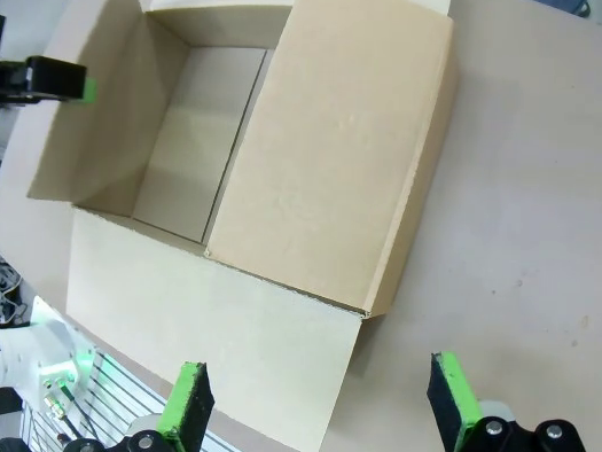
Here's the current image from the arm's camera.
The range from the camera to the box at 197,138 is 49 cm.
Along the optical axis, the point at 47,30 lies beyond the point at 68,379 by 157 cm.
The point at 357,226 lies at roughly 29 cm from the camera.
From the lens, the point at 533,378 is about 32 cm away.
